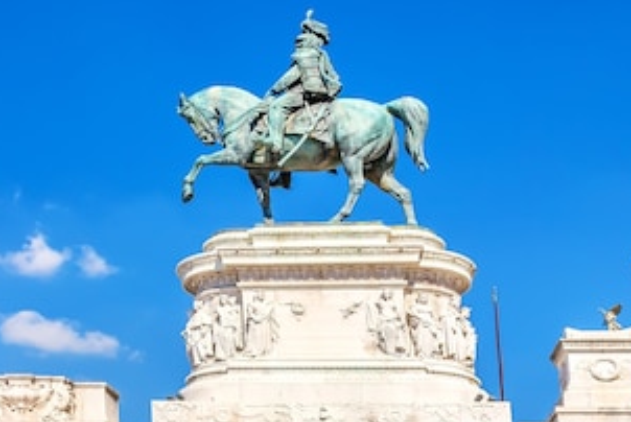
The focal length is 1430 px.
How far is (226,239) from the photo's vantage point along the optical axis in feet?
113

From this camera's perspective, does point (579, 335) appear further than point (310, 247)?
No

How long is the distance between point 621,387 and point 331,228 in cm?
889

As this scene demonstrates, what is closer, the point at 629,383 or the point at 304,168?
the point at 629,383

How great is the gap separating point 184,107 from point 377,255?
652 centimetres

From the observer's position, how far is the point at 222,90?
3602cm

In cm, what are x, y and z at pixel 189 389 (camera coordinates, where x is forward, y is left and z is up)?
(3353, 297, -420)

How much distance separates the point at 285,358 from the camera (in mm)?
32823

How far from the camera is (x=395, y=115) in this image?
1441 inches

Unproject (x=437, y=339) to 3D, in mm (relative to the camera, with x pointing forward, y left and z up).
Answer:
(33309, -2835, -2985)

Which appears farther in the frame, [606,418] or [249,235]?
[249,235]

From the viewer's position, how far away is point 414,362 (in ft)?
106

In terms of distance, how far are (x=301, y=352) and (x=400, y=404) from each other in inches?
119

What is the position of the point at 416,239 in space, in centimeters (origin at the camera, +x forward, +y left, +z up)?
(3406, -240, -67)

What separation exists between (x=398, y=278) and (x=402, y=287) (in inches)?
8.6

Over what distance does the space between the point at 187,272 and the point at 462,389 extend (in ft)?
24.5

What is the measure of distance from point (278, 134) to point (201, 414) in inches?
295

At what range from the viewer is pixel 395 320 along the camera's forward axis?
32.8m

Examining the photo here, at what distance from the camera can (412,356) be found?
3291 cm

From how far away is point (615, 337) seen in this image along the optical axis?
91.1ft

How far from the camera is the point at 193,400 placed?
107 ft
